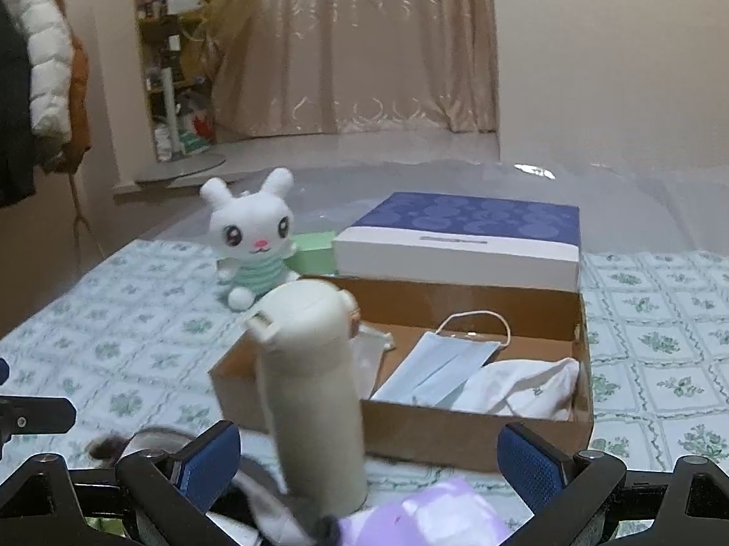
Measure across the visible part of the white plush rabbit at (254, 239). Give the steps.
Real size ≈ 11.4 cm
Edges: (210, 247), (291, 234)
Size in pixels = √((291 - 210)² + (247 - 234)²) = 82 px
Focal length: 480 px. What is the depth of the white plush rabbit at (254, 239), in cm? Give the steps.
Distance = focal length × real size / size in pixels = 480 × 11.4 / 82 = 66.7 cm
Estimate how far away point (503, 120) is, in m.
1.306
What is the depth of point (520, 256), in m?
0.601
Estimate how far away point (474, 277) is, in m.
0.641
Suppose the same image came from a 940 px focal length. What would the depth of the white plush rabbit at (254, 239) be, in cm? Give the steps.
Distance = focal length × real size / size in pixels = 940 × 11.4 / 82 = 130.7 cm
